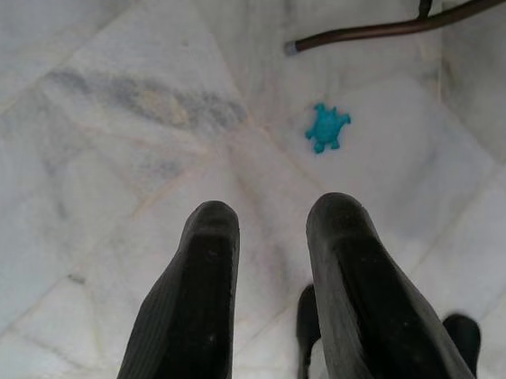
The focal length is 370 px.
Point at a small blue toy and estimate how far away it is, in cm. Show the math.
Position in the image: (326, 125)
Opposite edges: (314, 152), (336, 107)
Size in the image = sqrt((336 - 314)^2 + (152 - 107)^2) = 50 px
Real size ≈ 9.4 cm
Depth = focal length * real size / size in the image = 370 * 9.4 / 50 = 69.6 cm
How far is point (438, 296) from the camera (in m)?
0.657
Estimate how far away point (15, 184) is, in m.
0.671
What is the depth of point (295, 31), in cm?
71.5
